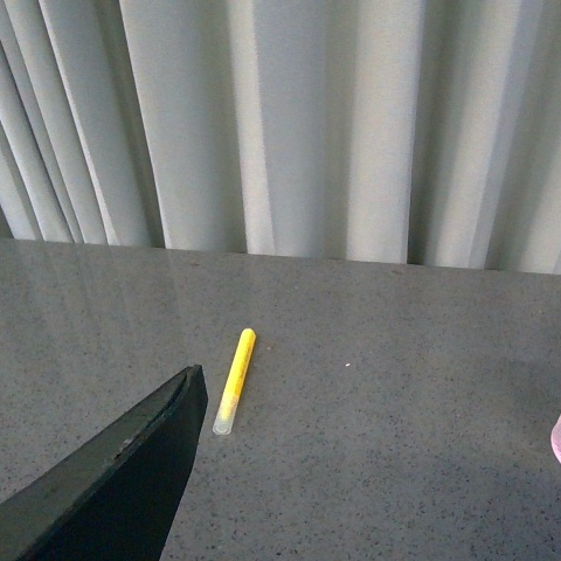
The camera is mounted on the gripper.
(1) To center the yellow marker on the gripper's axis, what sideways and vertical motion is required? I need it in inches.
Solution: 4.5 inches to the left and 9.0 inches down
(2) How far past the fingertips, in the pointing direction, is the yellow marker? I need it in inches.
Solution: 10.0 inches
